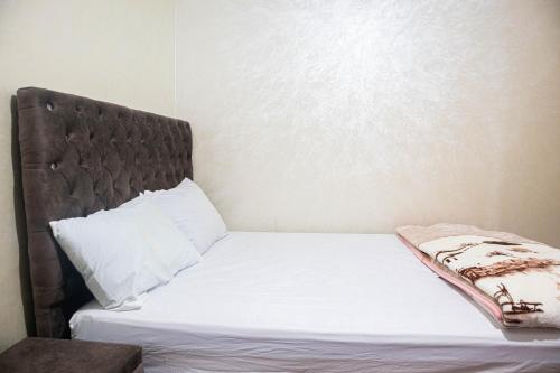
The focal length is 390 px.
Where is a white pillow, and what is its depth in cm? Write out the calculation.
Location: (124, 252)
Edge pixels: (62, 248), (199, 258)
Size in the image = √((199 − 62)² + (258 − 248)²) = 137 px
Real size ≈ 53.6 cm
Distance from the camera = focal length × real size / size in the image = 390 × 53.6 / 137 = 152.6 cm
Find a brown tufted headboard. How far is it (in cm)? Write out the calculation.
Location: (84, 179)
Edge pixels: (37, 332), (118, 105)
Size in the image = √((118 − 37)² + (332 − 105)²) = 241 px
Real size ≈ 97.9 cm
Distance from the camera = focal length × real size / size in the image = 390 × 97.9 / 241 = 158.4 cm
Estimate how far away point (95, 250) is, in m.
1.466
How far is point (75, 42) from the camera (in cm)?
179.5
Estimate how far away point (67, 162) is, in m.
1.574
